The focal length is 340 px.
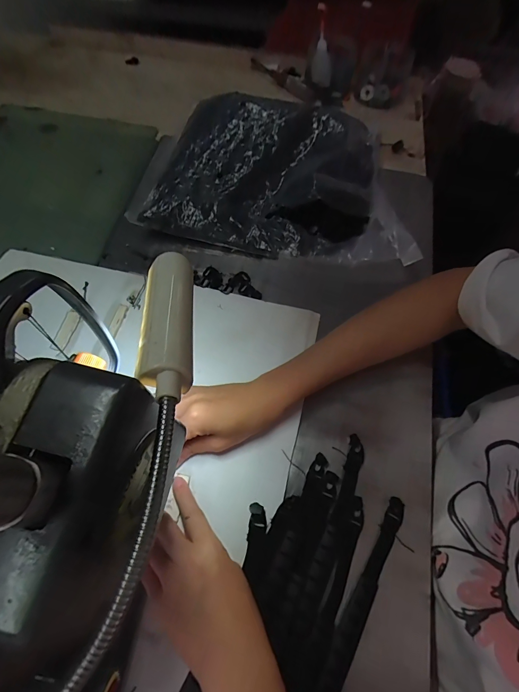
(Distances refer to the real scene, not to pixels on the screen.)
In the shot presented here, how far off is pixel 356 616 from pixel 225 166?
492mm

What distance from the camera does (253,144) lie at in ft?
1.44

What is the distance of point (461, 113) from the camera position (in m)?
0.90

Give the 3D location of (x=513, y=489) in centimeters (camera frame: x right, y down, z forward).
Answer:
(19.6, 11.1, 26.0)

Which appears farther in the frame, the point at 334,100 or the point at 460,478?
the point at 334,100

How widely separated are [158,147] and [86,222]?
163mm

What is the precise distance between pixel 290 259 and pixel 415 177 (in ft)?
0.79

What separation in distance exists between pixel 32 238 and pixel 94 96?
29.2 centimetres

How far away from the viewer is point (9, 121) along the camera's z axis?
0.52 metres

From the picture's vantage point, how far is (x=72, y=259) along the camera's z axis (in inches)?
16.45

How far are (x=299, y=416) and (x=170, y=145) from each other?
1.358 ft

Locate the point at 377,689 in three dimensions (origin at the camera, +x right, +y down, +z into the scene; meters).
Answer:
(0.131, 0.384, 0.376)

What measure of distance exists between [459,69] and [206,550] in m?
0.91

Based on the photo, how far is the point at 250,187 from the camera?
0.43m

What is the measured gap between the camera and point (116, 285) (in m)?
0.40

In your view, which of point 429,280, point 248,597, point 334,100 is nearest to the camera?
point 248,597

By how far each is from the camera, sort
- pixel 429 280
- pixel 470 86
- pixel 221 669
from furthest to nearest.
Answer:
pixel 470 86 → pixel 429 280 → pixel 221 669

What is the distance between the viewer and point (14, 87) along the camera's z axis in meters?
0.57

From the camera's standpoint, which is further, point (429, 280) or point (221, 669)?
point (429, 280)

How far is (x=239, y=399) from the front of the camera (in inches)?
12.26

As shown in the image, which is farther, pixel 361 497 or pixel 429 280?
pixel 429 280

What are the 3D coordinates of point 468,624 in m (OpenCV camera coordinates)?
(0.157, 0.209, 0.253)

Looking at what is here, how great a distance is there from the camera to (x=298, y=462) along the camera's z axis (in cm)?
33.0
